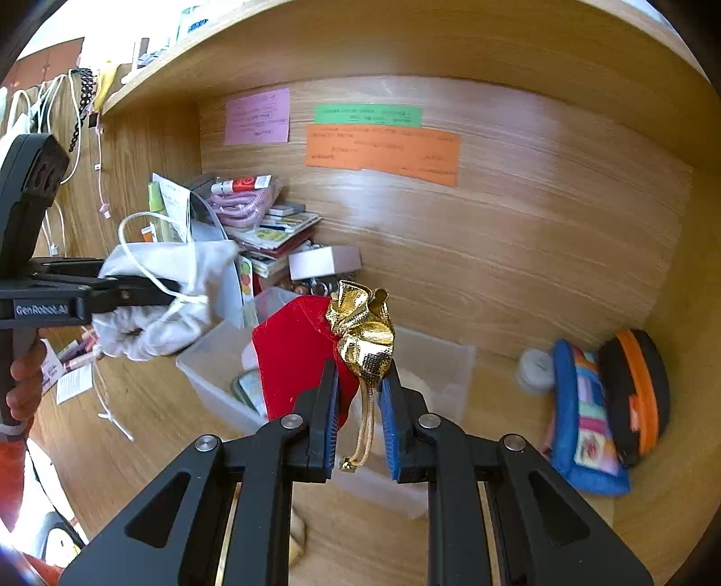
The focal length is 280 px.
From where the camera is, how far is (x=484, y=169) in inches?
10.33

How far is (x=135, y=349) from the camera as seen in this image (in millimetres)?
140

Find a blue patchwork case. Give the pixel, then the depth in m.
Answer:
(581, 415), 0.192 m

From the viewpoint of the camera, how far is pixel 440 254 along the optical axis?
0.34m

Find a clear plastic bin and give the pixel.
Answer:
[216, 374]

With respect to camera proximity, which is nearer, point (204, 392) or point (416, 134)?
point (204, 392)

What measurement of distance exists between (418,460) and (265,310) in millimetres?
312

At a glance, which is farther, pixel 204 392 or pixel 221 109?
pixel 221 109

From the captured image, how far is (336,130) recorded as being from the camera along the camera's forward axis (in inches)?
12.35

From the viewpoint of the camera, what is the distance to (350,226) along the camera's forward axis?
1.240ft

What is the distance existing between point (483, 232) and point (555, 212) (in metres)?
0.09

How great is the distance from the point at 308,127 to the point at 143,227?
33.3 cm

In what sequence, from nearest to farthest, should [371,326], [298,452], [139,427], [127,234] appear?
[298,452]
[371,326]
[139,427]
[127,234]

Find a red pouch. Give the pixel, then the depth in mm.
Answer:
(297, 356), 120 mm

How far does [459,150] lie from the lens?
264 mm

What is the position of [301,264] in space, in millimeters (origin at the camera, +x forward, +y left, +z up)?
(354, 71, 47)

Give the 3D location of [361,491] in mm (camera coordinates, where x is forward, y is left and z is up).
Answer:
(192, -4, -158)

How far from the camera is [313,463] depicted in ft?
0.20

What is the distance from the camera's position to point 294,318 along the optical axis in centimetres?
12.4

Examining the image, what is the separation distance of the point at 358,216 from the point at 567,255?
0.28 metres
